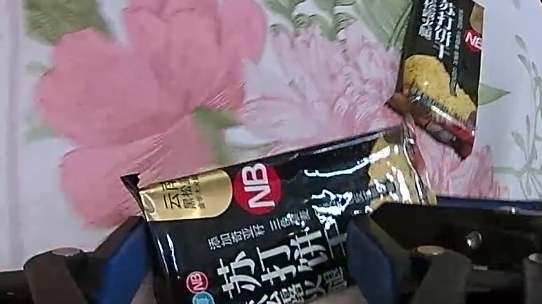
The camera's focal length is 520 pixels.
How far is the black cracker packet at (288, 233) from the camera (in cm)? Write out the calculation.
True size ≈ 4.9 cm
Opposite edges: (268, 157), (306, 302)
Size in pixels = √((306 − 268)² + (302 − 157)²) = 150 px
Depth = focal length × true size / size in pixels = 520 × 4.9 / 150 = 17.0 cm
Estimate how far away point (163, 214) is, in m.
0.152
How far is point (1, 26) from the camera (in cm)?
23.2
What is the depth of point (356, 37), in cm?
30.4
